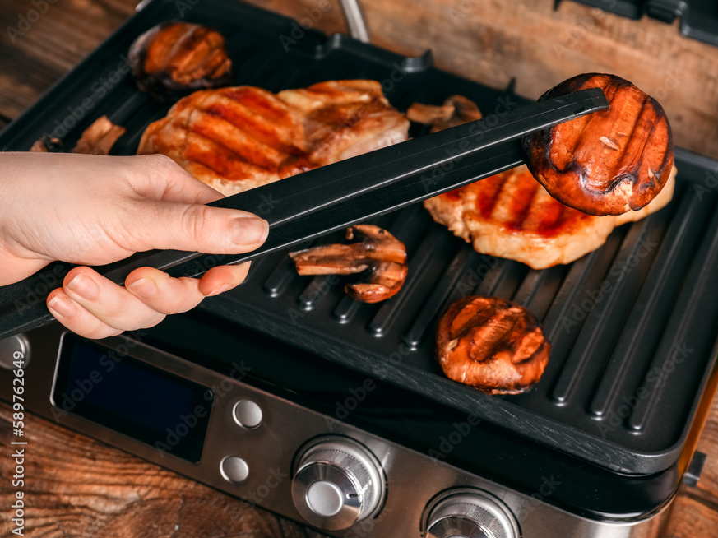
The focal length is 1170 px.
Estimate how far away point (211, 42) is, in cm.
62.1
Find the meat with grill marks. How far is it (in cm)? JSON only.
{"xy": [273, 132], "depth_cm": 59.0}
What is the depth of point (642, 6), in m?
0.589
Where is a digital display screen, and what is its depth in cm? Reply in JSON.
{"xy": [132, 397], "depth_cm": 53.6}
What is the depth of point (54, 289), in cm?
47.4
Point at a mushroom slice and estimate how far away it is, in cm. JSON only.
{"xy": [604, 150], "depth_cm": 48.8}
